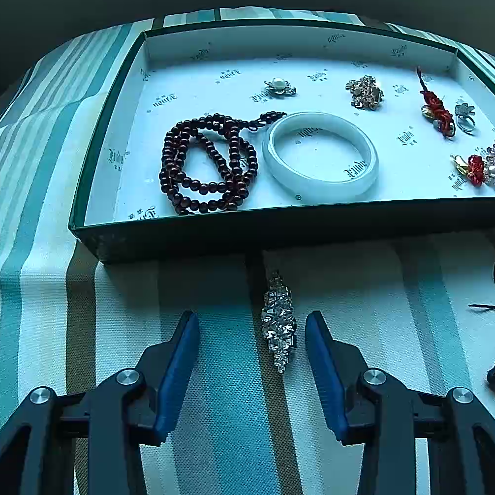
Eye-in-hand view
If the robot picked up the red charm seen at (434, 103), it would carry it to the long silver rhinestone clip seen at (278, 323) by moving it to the left in the frame.
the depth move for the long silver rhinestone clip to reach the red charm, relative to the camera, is farther
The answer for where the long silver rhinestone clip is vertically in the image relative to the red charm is down.
